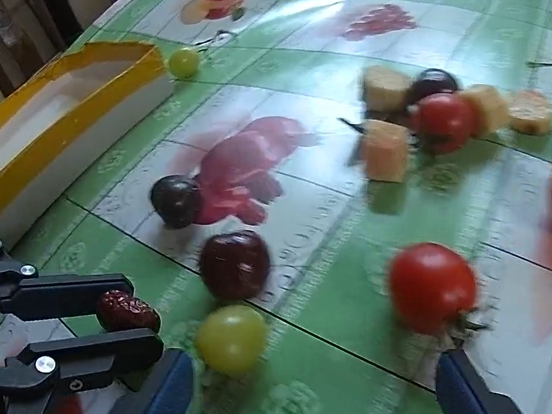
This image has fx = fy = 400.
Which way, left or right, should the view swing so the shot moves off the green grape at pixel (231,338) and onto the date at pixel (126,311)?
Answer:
Left.
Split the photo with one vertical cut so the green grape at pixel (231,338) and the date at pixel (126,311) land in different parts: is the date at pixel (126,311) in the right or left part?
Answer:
Left.
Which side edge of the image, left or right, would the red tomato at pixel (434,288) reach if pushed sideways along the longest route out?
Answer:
Left.
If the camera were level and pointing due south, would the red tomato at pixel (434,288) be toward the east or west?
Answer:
West.
